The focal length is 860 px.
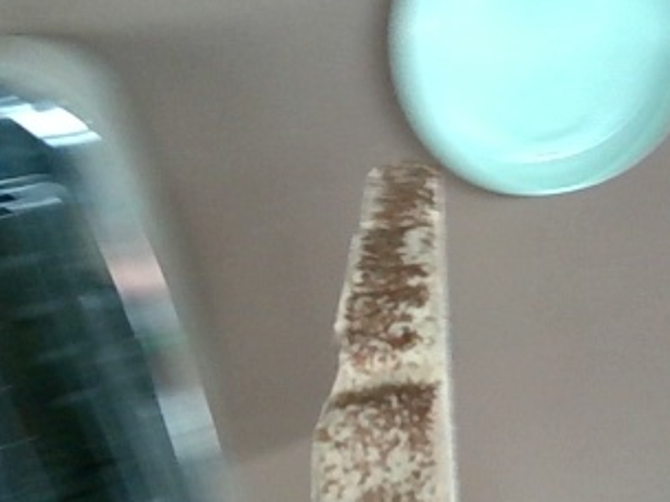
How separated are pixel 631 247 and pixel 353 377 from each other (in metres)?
0.49

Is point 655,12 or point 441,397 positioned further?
point 655,12

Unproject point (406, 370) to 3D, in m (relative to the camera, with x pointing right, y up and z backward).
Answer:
(0.013, -0.021, -0.152)

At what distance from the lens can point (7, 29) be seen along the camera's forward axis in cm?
47.2

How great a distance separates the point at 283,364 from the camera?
22.12 inches

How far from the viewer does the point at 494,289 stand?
580 millimetres

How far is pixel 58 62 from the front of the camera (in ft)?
1.38

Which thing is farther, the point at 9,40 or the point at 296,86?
the point at 296,86

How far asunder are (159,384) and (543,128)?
12.08 inches

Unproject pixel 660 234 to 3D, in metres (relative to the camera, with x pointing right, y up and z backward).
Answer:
(0.236, 0.012, -0.595)

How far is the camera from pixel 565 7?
0.52 meters

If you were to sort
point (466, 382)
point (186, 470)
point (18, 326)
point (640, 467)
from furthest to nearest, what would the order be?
point (640, 467), point (466, 382), point (186, 470), point (18, 326)

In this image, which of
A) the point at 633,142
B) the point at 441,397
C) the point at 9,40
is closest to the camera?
the point at 441,397

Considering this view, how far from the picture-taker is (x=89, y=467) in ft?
1.20

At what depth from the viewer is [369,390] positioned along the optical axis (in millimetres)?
148

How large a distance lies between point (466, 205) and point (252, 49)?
0.17 metres

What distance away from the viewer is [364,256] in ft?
0.60

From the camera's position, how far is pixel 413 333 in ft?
0.53

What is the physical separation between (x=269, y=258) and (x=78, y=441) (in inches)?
8.01

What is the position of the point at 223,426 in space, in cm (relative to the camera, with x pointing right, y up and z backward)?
(-7.0, -11.3, -56.6)

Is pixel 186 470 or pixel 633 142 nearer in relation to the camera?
pixel 186 470

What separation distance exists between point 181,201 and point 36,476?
7.87 inches

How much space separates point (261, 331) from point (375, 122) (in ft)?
0.49
